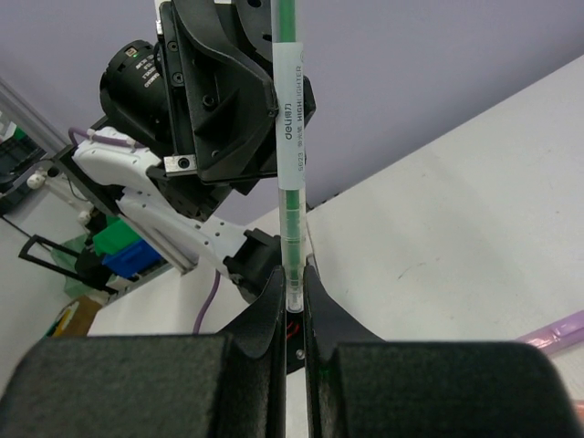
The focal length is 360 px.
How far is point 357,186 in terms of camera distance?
710mm

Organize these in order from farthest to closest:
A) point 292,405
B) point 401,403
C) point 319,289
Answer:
1. point 292,405
2. point 319,289
3. point 401,403

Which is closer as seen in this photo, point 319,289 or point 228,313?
point 319,289

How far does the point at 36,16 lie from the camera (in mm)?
532

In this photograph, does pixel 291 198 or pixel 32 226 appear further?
pixel 32 226

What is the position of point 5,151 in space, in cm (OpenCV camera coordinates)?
(-210.0, -52.0, 253.8)

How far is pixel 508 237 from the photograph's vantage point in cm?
45.2

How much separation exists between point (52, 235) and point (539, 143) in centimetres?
296.9

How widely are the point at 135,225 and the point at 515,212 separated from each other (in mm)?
667

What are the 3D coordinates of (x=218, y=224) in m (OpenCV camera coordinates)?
(-0.109, 0.000, 0.488)

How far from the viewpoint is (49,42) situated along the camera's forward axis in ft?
1.814

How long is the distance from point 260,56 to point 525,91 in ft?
2.117

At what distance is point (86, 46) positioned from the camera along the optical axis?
561mm

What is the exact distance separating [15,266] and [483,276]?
9.148 feet

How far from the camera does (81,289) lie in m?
2.319

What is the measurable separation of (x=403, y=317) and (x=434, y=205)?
0.649 feet

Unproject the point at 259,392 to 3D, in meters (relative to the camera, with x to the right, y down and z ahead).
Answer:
(-0.006, 0.024, 0.051)

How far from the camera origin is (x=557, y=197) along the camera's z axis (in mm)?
455

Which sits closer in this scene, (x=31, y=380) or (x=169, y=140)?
(x=31, y=380)

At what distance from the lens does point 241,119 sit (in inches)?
5.77

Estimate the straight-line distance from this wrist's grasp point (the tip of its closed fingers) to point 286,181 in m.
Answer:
0.039

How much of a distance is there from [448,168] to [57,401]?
645 mm

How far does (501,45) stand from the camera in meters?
0.643

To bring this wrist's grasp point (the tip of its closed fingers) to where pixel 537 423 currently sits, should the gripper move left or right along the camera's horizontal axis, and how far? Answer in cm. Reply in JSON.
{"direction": "right", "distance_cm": 2.1}

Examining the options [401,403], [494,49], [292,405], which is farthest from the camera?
[494,49]

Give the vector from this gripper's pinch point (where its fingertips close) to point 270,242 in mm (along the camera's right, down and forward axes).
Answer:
(-36, 5, 324)

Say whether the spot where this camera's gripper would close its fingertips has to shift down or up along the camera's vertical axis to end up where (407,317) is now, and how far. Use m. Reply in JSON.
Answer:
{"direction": "down", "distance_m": 0.099}
